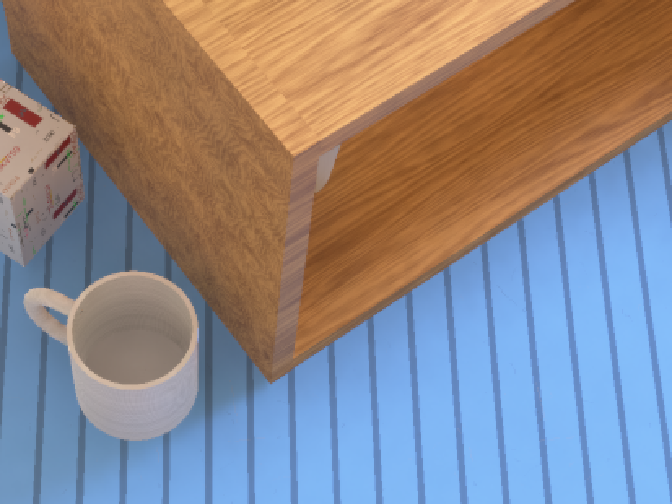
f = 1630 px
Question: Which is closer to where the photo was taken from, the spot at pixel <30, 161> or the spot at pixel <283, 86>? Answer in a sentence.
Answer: The nearer to the camera, of the spot at pixel <30, 161> and the spot at pixel <283, 86>, is the spot at pixel <283, 86>.

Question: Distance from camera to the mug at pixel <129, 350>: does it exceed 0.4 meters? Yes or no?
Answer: yes

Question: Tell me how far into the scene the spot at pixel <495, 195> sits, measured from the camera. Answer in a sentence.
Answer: As far as I can tell, the spot at pixel <495, 195> is 1.039 meters from the camera.

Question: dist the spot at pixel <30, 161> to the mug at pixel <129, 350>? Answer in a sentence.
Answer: From the spot at pixel <30, 161> to the mug at pixel <129, 350> it is 0.130 meters.

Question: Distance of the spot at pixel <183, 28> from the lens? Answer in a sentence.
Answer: As far as I can tell, the spot at pixel <183, 28> is 0.781 meters from the camera.

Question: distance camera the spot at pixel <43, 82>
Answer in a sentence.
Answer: The camera sees the spot at pixel <43, 82> at a depth of 1.054 meters.

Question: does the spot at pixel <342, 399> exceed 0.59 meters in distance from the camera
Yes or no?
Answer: yes

